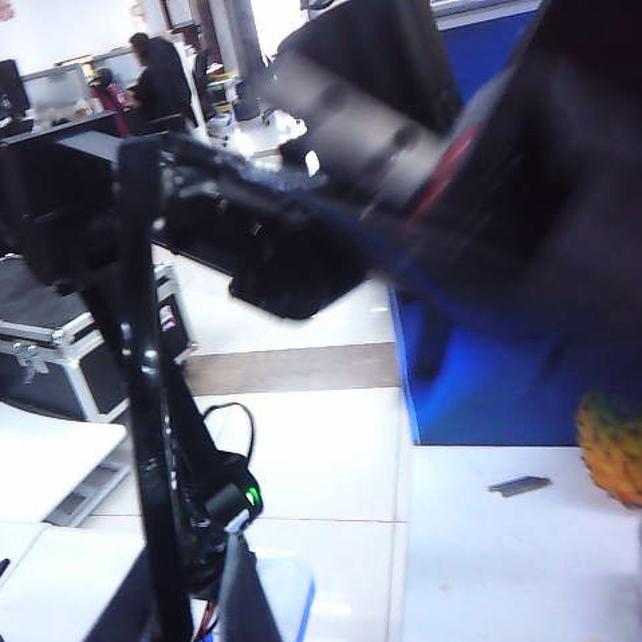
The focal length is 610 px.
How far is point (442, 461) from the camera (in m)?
0.698
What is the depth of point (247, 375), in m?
2.478
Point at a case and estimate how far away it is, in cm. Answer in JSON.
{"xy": [28, 341], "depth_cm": 246.3}
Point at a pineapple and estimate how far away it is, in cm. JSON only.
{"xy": [627, 445], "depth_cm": 55.2}
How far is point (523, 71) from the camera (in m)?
0.140
